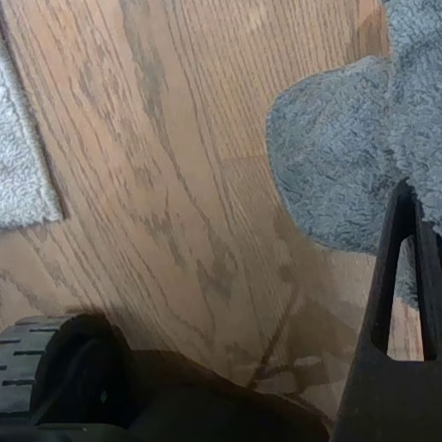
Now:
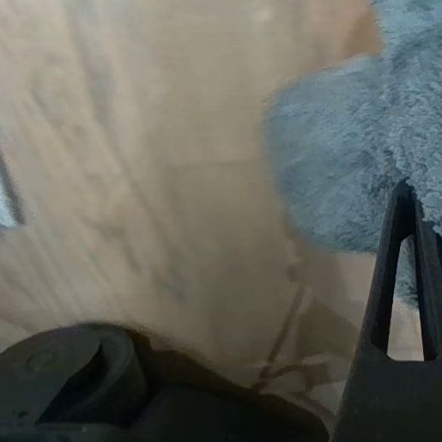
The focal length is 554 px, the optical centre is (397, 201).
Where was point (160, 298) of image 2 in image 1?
[205, 294]
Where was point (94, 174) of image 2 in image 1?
[142, 168]
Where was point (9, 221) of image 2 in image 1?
[54, 216]
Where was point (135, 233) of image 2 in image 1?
[181, 228]
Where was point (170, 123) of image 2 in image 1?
[220, 115]
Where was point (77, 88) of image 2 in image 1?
[127, 81]
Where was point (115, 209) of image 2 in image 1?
[162, 204]
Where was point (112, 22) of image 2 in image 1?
[165, 13]
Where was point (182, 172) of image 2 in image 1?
[231, 166]
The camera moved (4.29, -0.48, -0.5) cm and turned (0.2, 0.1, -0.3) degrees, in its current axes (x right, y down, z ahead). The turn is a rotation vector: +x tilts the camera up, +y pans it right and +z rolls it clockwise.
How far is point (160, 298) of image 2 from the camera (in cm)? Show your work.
Same point in image 1: (205, 294)
Lens distortion: small
Corrected for the turn = (205, 294) rotated by (-0.2, -0.1, 0.3) degrees = (203, 295)
Disparity in x = 203 - 160 = 43 px
Pixels from centre = 203 - 397 = -194 px
Depth = (focal length * move right - pixels from centre * move ahead) / disparity = (554 * 4.29 - (-194) * (-0.5)) / 43 = (2376.66 - 97) / 43 = 2279.66 / 43 = 53.0 cm
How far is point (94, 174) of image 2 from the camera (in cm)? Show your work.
Same point in image 1: (142, 168)
Lens distortion: small
Corrected for the turn = (142, 168) rotated by (-0.2, -0.1, 0.3) degrees = (141, 169)
Disparity in x = 141 - 94 = 47 px
Pixels from centre = 141 - 397 = -256 px
Depth = (focal length * move right - pixels from centre * move ahead) / disparity = (554 * 4.29 - (-256) * (-0.5)) / 47 = (2376.66 - 128) / 47 = 2248.66 / 47 = 47.8 cm
